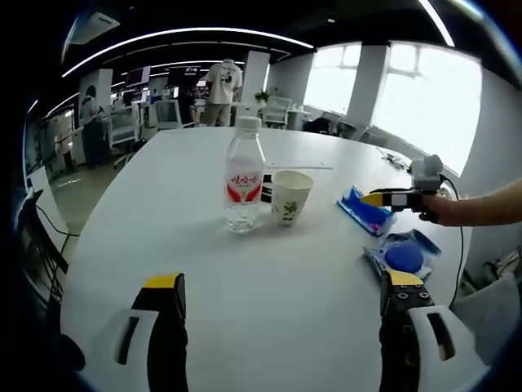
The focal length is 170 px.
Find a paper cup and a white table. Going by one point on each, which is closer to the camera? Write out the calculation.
Paper cup: pixel (290, 196), depth ≈ 26.7 cm
White table: pixel (163, 245), depth ≈ 21.7 cm
Depths: 21.7 < 26.7
Closer to the camera: white table
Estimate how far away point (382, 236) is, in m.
0.322
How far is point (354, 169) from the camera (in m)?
0.651
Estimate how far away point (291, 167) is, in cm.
53.8
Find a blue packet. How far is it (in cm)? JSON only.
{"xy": [364, 211], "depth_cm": 36.1}
